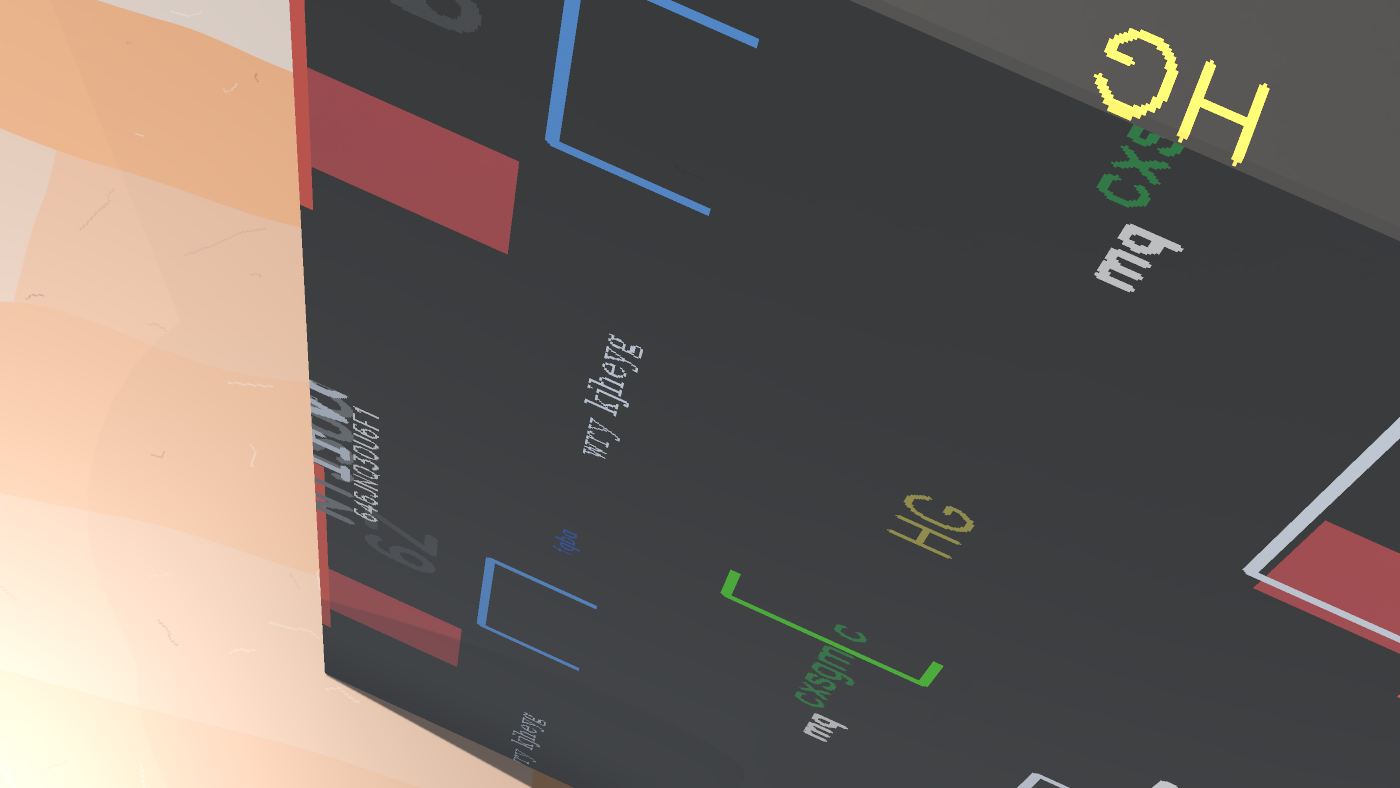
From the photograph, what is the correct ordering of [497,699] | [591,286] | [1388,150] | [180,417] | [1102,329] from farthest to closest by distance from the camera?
[180,417], [497,699], [591,286], [1102,329], [1388,150]

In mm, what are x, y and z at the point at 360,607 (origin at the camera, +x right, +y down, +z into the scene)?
(-62, 39, 417)

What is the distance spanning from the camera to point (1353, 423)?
23.0cm

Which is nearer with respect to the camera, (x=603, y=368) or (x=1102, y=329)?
(x=1102, y=329)

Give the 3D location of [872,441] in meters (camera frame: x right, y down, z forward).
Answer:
(0.021, 0.006, 0.277)

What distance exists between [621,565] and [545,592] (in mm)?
28

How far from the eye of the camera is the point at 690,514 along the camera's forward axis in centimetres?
31.9

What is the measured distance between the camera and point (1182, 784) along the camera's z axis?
12.97 inches

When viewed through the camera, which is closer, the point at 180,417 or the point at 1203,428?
the point at 1203,428

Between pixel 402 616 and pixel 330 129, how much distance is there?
16.2 cm

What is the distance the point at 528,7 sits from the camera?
0.744 ft

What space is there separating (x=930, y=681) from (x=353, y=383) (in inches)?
3.70

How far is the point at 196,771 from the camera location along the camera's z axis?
454 mm

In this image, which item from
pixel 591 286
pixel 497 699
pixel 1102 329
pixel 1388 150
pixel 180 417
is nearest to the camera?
pixel 1388 150

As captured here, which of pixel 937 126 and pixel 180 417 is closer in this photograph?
pixel 937 126

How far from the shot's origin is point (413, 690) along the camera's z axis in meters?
0.45

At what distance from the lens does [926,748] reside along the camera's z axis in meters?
0.36

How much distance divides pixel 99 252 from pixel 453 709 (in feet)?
0.43

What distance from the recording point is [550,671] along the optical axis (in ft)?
1.32

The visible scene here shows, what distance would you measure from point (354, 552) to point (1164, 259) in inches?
8.07

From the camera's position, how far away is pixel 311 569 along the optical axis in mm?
474

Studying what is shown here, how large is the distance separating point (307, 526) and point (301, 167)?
21.1 cm

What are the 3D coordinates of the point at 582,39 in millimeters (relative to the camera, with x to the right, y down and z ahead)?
(-12, -35, 228)
